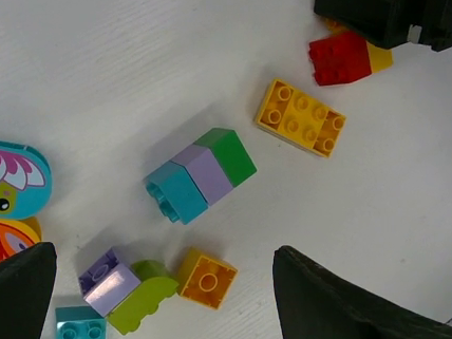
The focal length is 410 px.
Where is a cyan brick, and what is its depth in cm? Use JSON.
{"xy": [81, 334], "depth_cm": 26.0}
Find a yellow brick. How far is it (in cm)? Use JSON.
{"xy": [301, 117], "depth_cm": 27.5}
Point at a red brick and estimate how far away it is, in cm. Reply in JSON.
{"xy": [339, 56], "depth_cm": 27.1}
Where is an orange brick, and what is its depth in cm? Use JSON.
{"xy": [208, 279], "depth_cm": 28.3}
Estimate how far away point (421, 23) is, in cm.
19.9
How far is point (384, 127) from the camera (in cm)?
32.0
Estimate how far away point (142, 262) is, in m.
0.280
